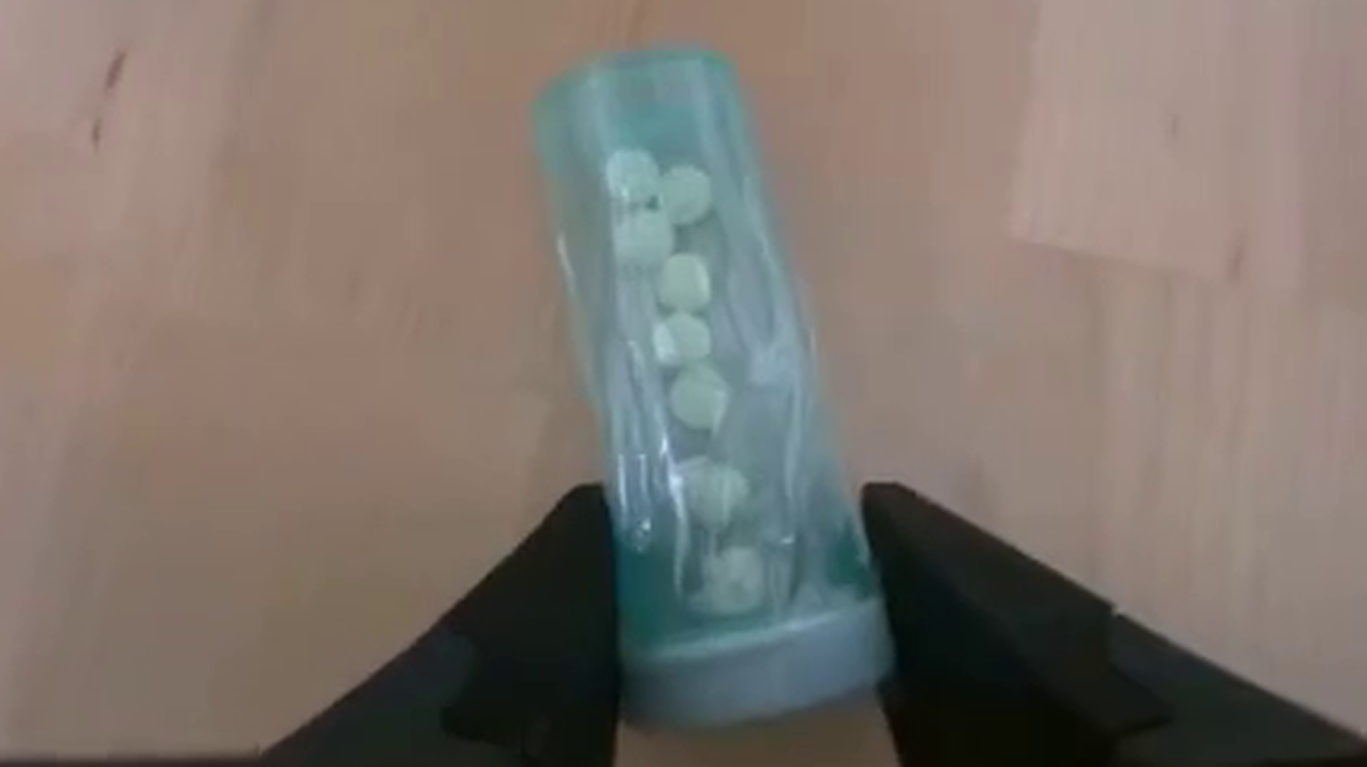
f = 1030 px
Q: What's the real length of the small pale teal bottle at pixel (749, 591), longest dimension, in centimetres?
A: 6.5 centimetres
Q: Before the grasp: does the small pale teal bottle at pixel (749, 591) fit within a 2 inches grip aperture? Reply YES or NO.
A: YES
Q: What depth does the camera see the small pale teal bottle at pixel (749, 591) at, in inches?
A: 3.4 inches
